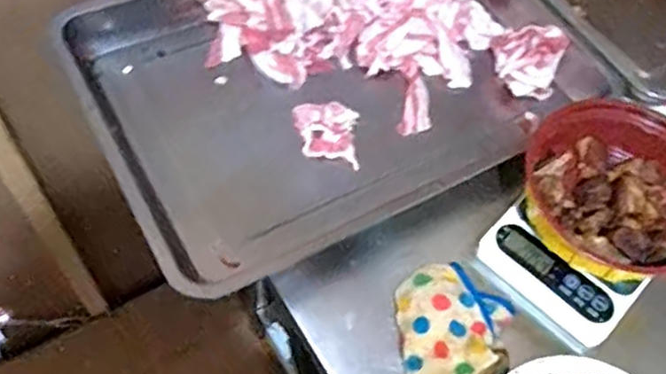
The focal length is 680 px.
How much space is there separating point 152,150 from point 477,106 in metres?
0.33

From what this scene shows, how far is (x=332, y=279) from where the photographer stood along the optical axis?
585mm

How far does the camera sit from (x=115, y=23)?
0.70m

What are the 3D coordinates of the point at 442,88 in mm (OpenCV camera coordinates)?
(115, -105, 718)

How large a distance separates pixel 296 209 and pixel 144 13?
0.27 metres

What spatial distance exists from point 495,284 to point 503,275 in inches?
0.44

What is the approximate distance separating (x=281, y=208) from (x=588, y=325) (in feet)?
0.95

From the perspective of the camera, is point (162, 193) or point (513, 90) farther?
point (513, 90)

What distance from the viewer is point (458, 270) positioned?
1.930 ft

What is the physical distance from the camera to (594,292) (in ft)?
1.94

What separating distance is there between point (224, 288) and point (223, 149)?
0.525 feet

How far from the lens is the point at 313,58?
2.332 ft

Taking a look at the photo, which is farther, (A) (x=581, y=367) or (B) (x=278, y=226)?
(B) (x=278, y=226)

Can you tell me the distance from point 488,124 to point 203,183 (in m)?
0.29

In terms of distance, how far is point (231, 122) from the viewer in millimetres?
675

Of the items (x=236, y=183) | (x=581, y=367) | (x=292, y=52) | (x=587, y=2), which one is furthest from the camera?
(x=587, y=2)

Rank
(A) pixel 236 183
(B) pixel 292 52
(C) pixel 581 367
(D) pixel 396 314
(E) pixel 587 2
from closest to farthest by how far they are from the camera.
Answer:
1. (C) pixel 581 367
2. (D) pixel 396 314
3. (A) pixel 236 183
4. (B) pixel 292 52
5. (E) pixel 587 2

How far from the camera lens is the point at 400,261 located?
23.78 inches

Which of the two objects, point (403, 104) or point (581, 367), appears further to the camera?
point (403, 104)

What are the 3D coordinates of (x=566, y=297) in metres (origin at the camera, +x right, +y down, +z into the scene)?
(0.206, 0.098, 0.598)

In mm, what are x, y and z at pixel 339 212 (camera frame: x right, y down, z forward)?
(6, 23, 625)

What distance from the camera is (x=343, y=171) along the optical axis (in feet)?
2.13

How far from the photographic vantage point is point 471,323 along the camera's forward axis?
0.55m
